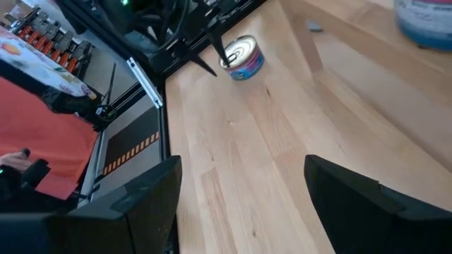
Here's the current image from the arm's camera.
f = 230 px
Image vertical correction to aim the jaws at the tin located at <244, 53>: up
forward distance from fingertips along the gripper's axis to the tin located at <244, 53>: 0.37 m
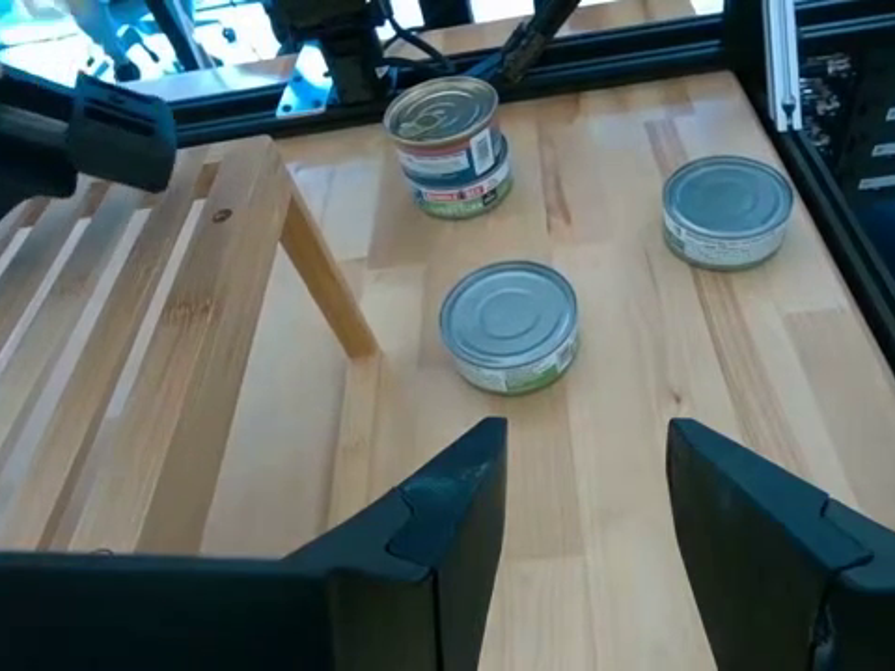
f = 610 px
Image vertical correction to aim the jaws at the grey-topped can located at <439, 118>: up
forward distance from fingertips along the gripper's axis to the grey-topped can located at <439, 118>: 0.37 m
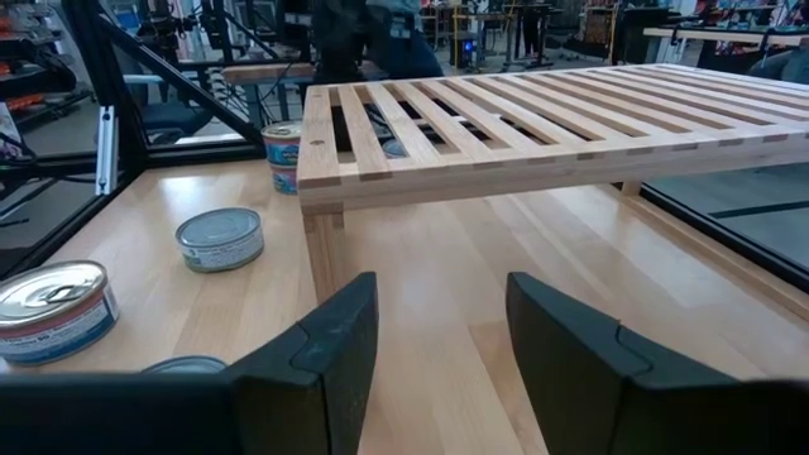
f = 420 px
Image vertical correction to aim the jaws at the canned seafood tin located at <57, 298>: down
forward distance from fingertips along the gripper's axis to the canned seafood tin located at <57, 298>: 0.18 m
